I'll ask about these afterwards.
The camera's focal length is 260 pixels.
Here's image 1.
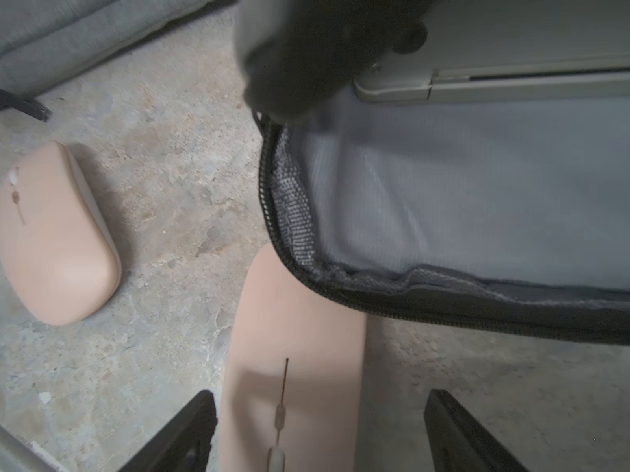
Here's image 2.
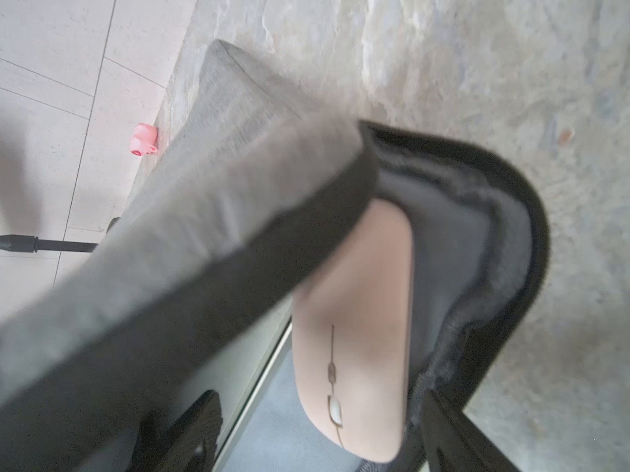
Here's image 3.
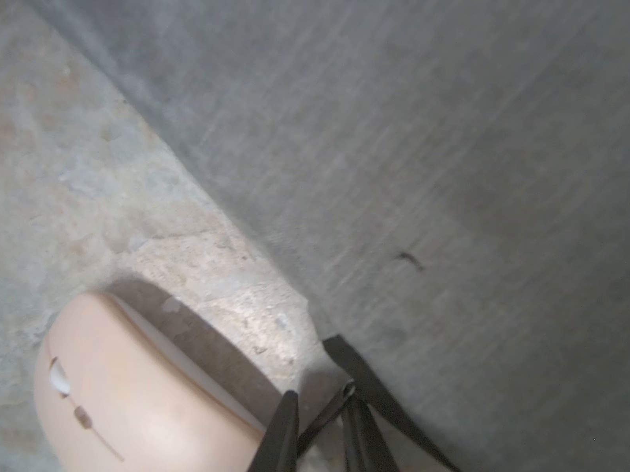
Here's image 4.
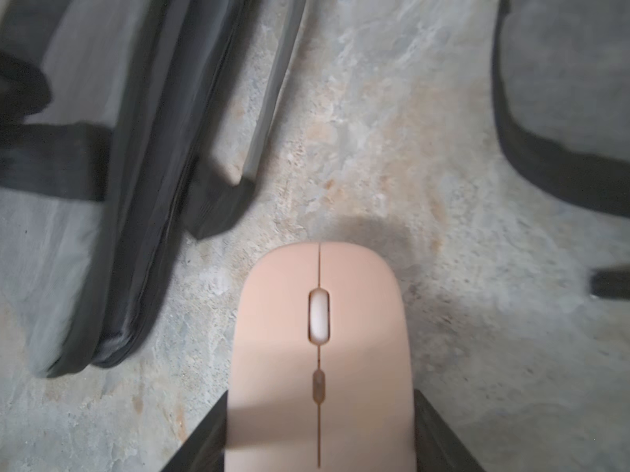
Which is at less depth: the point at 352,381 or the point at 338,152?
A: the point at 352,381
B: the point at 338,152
A
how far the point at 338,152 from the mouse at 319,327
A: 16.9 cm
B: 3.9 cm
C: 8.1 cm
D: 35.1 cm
C
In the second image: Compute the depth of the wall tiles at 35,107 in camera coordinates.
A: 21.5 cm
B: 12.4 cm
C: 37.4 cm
C
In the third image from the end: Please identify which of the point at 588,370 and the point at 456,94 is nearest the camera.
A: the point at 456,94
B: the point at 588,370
B
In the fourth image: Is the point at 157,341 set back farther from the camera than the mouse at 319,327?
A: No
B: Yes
B
